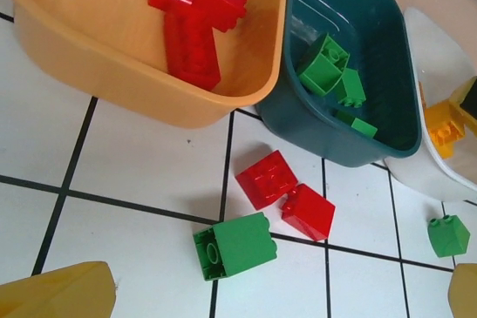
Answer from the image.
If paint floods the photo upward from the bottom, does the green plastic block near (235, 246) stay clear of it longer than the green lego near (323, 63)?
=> no
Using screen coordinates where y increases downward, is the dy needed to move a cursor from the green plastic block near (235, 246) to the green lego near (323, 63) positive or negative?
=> negative
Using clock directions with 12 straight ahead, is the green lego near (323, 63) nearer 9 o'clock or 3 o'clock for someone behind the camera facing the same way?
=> 3 o'clock
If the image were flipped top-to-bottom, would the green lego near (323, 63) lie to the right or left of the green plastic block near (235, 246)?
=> right
